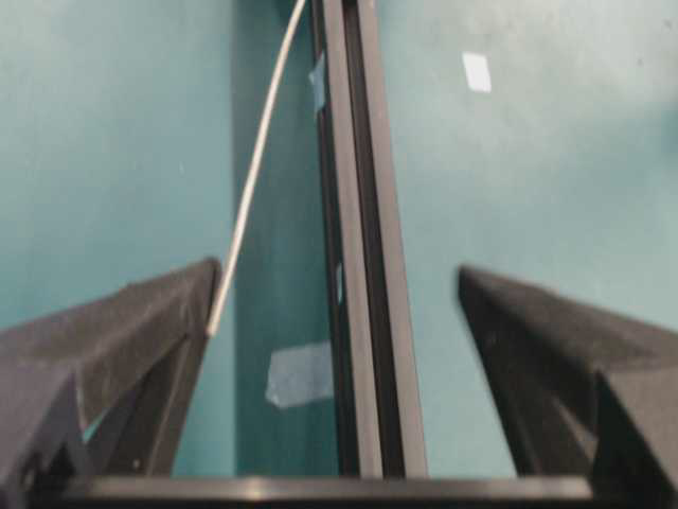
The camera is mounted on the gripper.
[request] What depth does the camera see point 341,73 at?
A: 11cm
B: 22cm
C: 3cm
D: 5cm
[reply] B
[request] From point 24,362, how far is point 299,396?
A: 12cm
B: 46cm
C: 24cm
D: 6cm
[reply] A
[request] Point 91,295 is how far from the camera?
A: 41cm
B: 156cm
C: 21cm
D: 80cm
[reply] C
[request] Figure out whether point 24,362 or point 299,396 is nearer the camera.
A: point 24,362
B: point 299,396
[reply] A
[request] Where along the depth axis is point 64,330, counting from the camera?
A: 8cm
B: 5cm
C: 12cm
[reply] C
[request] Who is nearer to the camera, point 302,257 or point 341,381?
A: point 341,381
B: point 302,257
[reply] A
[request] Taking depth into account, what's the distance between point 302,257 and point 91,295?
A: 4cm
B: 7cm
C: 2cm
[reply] B
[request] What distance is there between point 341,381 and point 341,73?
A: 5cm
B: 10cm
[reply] B
